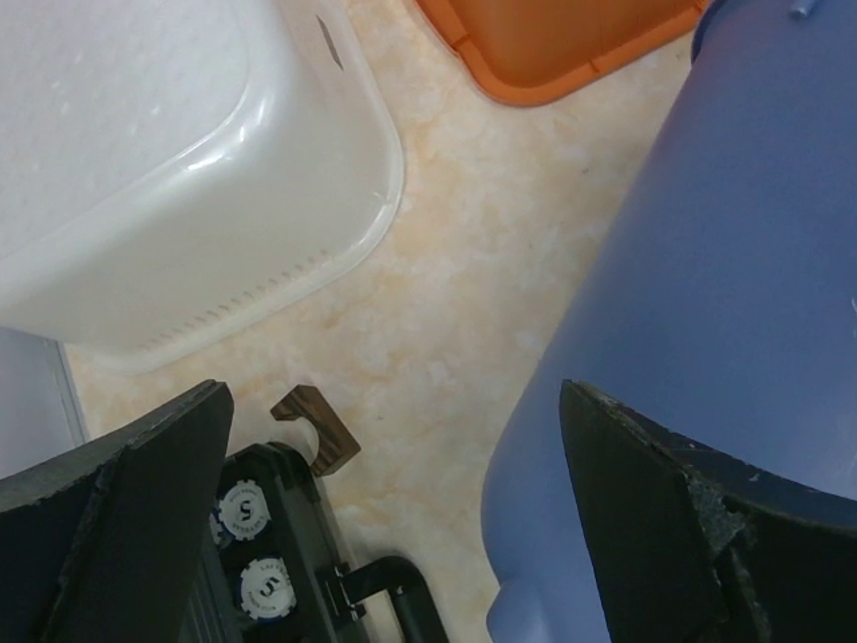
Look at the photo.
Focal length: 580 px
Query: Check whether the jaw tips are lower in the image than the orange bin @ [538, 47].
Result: Yes
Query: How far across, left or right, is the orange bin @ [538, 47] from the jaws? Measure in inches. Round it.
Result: Right by 4 in
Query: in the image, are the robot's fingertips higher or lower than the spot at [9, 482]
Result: Higher
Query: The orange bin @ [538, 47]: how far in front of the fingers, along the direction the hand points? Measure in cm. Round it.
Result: 31 cm
